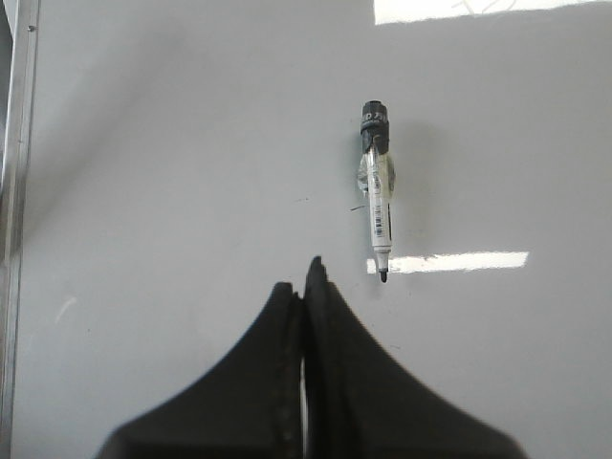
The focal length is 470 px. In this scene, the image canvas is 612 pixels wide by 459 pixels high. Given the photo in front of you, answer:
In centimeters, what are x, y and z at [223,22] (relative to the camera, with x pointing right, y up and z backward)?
(-7.4, 16.3, -41.5)

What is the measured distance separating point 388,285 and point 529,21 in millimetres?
252

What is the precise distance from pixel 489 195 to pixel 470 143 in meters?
0.04

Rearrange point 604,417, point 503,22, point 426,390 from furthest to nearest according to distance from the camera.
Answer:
1. point 503,22
2. point 604,417
3. point 426,390

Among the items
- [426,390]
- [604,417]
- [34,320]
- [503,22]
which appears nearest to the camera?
[426,390]

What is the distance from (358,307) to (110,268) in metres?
0.20

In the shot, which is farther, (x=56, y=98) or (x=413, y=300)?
(x=56, y=98)

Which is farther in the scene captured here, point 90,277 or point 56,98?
point 56,98

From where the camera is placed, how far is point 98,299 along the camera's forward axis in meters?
0.37

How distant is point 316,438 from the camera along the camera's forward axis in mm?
88

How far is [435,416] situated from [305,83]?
36.0 cm

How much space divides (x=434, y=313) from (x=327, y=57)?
0.23m

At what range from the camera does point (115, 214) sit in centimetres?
38.4

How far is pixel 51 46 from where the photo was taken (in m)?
0.42

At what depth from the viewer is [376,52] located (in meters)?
0.40

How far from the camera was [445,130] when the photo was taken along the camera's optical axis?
1.251ft

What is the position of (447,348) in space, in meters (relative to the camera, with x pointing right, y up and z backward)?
(0.103, -0.103, -0.345)

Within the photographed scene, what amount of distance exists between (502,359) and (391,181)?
0.498ft

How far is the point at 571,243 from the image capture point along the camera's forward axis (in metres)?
0.35

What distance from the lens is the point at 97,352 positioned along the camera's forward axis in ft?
1.19

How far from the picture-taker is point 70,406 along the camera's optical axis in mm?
355

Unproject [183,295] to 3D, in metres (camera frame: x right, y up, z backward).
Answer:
(-0.096, -0.068, -0.367)
